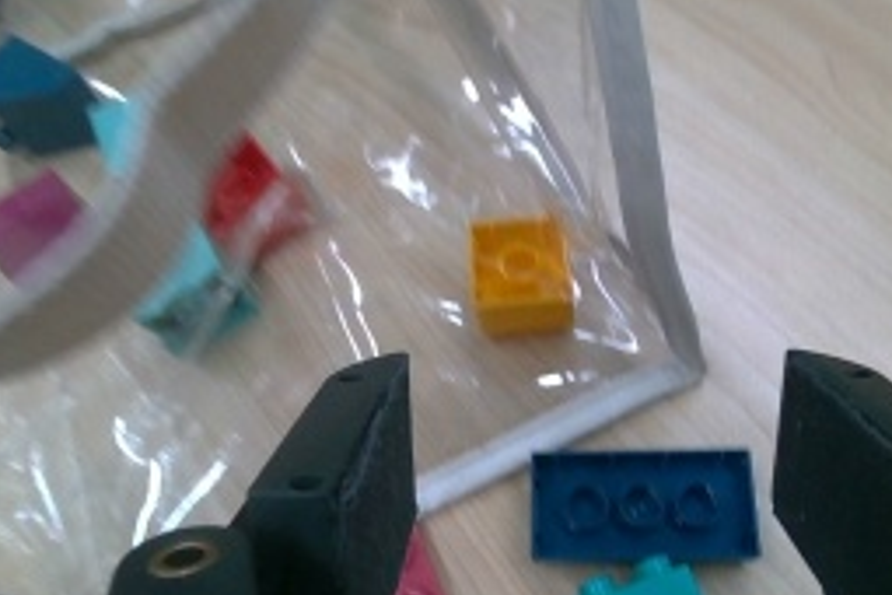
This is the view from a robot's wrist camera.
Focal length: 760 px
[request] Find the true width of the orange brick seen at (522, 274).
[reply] 33 mm.
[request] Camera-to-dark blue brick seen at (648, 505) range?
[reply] 220 mm.
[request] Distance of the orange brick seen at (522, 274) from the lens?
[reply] 237 mm.
